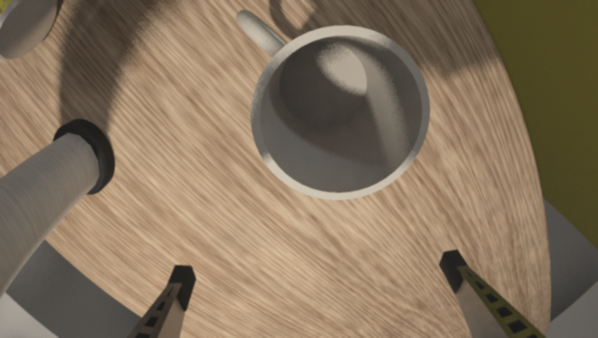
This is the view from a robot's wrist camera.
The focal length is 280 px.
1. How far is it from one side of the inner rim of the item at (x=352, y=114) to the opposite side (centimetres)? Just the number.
8.5
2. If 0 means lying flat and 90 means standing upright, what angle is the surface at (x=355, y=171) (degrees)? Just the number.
89
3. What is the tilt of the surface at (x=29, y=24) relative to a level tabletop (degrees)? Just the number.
90
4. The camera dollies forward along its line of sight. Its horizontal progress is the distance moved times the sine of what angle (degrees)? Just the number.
27
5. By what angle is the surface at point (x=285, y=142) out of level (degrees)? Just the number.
88
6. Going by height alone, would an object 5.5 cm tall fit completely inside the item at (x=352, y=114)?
yes
